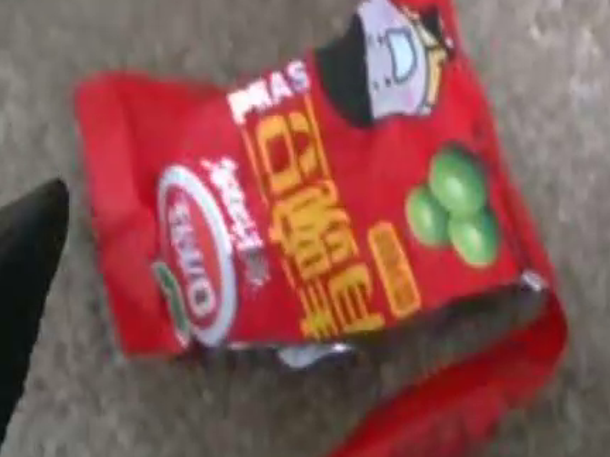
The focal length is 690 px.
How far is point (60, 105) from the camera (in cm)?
12.4
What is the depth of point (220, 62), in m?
0.126
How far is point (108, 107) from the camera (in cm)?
10.2
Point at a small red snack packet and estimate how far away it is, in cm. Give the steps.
Location: (308, 206)
Endpoints: (117, 332), (511, 188)
Apparent size = sqrt((511 - 117)^2 + (332 - 188)^2) = 419 px
Physical size: about 6.3 cm
Depth = focal length * physical size / apparent size = 690 * 6.3 / 419 = 10.4 cm
